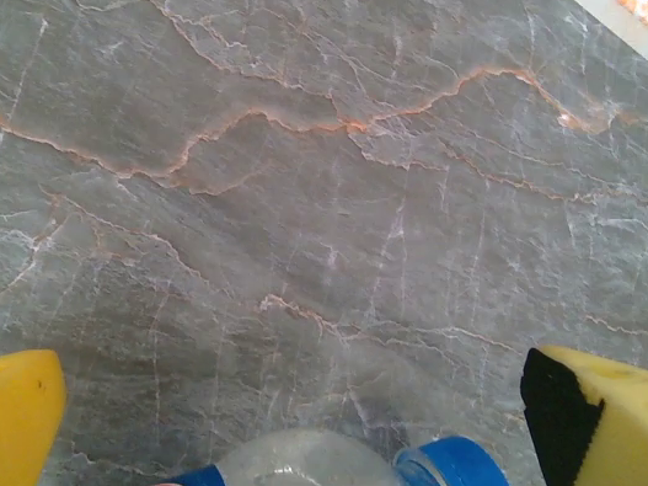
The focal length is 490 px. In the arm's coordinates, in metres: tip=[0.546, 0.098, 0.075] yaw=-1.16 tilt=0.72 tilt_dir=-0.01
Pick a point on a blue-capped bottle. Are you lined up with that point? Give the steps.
Blue-capped bottle: pixel (319, 463)
Spot straight below the gripper: (228, 343)
Gap right in the image ≈ 0.026 m
Gap up in the image ≈ -0.035 m
Image right, in the arm's axes = (cos(yaw), sin(yaw)) = (cos(-1.16), sin(-1.16)) = (0.399, -0.917)
Image up, in the arm's axes = (-sin(yaw), cos(yaw)) = (0.917, 0.399)
Move = gap right * image right + gap up * image up = 0.026 * (0.399, -0.917) + (-0.035) * (0.917, 0.399) = (-0.022, -0.038) m
Goal = tip + move = (0.546, 0.098) + (-0.022, -0.038) = (0.524, 0.060) m
Distance to move = sqrt((-0.022)^2 + (-0.038)^2) = 0.044 m
Lined up (within 0.02 m)? 0.044 >= 0.02, so no
